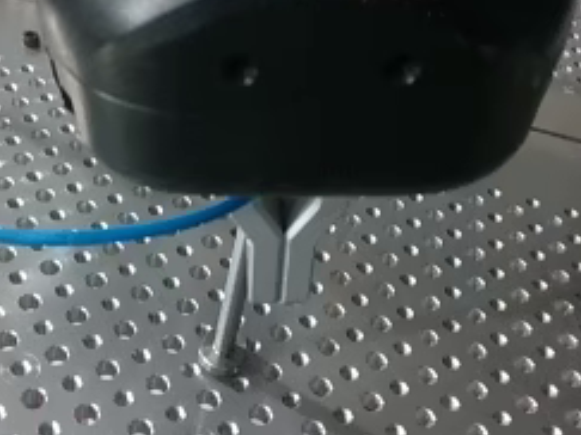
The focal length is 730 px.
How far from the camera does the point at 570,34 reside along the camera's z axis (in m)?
0.541

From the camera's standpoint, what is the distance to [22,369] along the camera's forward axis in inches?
10.29

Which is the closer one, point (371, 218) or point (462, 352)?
point (462, 352)

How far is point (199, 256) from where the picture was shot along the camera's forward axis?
0.317 m

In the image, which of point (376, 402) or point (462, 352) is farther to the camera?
point (462, 352)

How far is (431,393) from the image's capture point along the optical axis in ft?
0.952

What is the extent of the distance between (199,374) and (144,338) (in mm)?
26

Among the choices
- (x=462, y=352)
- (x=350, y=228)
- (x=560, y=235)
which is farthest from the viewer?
(x=560, y=235)

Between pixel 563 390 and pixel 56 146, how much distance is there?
25.2 cm

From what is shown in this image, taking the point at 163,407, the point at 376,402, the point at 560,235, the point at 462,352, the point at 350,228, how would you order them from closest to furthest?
the point at 163,407, the point at 376,402, the point at 462,352, the point at 350,228, the point at 560,235

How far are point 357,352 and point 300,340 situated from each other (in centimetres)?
2.4

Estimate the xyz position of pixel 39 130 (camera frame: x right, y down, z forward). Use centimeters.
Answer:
(-12.6, -4.4, 35.8)

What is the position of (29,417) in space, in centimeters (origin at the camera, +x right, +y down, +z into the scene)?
(-9.1, 7.0, 24.6)

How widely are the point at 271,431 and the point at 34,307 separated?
0.354 ft

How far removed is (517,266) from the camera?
358mm

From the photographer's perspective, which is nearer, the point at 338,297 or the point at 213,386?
the point at 213,386

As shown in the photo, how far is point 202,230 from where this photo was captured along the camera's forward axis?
1.078 feet

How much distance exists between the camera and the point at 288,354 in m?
0.289

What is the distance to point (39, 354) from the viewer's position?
0.264 metres

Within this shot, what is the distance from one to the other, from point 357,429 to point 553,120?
26.4 cm

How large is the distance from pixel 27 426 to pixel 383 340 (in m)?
0.144

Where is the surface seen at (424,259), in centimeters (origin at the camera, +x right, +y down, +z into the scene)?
(6.2, 2.0, 34.5)

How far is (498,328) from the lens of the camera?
0.323 meters
